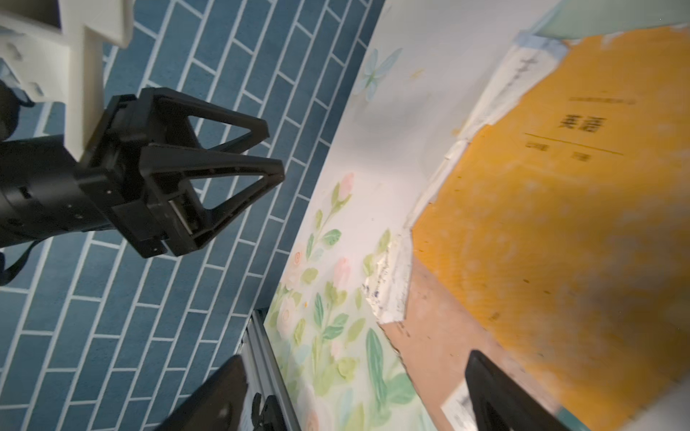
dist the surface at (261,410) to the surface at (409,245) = 350 millimeters
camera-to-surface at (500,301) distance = 165 millimeters
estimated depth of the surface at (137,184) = 152 millimeters
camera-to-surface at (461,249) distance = 200 millimeters
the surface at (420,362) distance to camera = 201 millimeters
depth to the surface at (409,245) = 250 millimeters
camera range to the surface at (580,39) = 183 millimeters
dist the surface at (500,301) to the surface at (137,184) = 246 millimeters
